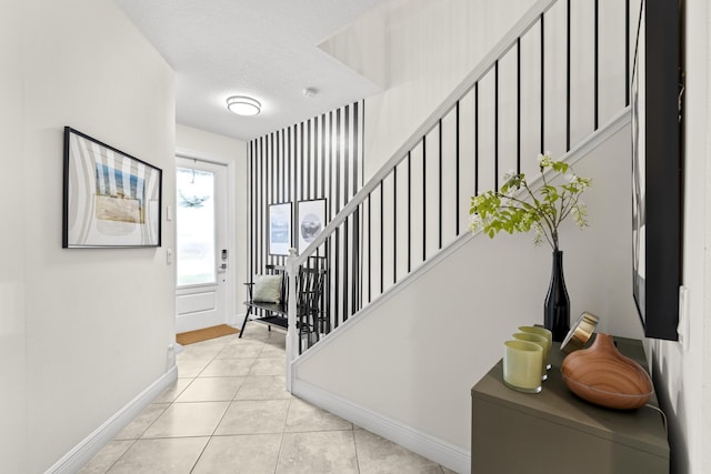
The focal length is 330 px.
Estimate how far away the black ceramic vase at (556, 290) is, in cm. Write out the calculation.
Edges: (557, 249), (557, 342)
Real size ≈ 37.2 cm
Apparent size = 342 - 249 = 93 px
Depth = focal length * real size / apparent size = 330 * 37.2 / 93 = 132.0 cm
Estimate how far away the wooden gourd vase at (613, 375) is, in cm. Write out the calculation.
Edges: (578, 349), (637, 409)
Real size ≈ 22.4 cm
Apparent size = sqrt((637 - 578)^2 + (409 - 349)^2) = 84 px
Depth = focal length * real size / apparent size = 330 * 22.4 / 84 = 88.0 cm
